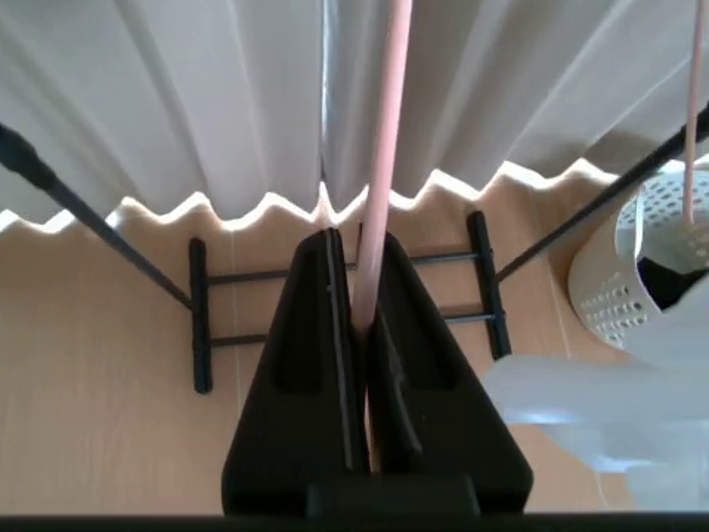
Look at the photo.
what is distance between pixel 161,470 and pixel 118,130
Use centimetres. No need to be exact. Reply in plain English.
Straight line: 78 cm.

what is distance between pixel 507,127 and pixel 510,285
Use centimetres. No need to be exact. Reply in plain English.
Straight line: 43 cm.

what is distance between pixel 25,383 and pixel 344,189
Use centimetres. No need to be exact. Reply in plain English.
Straight line: 94 cm.

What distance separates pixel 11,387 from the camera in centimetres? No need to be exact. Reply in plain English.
Looks like 114 cm.

